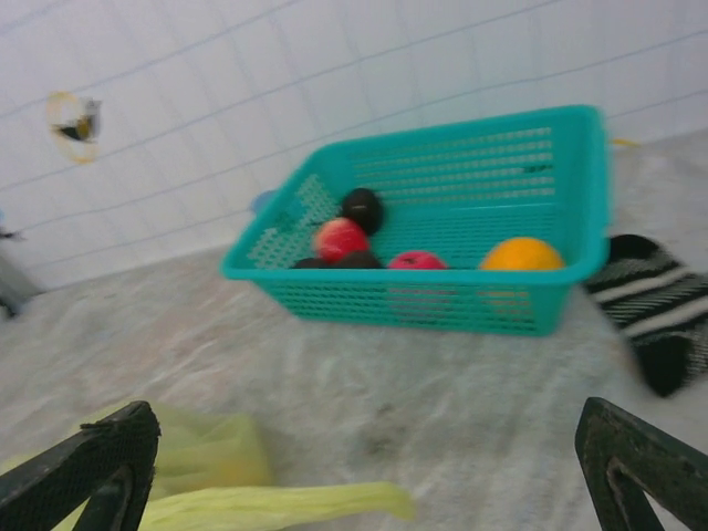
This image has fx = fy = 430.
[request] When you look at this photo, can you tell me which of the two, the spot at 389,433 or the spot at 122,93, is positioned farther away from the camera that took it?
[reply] The spot at 122,93
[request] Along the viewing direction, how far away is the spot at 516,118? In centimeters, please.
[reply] 46.7 centimeters
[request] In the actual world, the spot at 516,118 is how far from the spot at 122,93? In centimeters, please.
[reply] 51.5 centimeters
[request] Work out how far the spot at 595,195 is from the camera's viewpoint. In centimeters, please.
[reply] 32.9 centimeters
